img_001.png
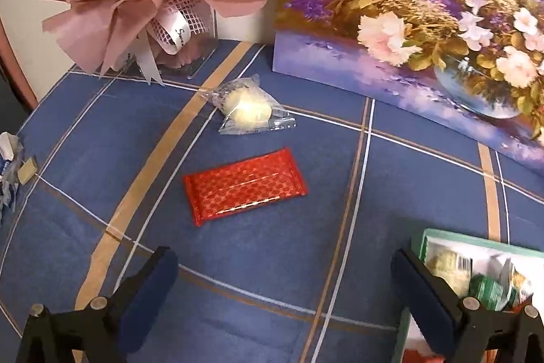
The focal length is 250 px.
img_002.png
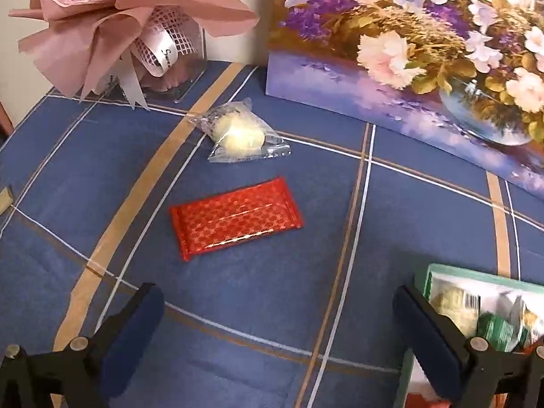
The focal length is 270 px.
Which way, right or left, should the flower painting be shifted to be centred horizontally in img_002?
left
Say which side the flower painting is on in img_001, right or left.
right
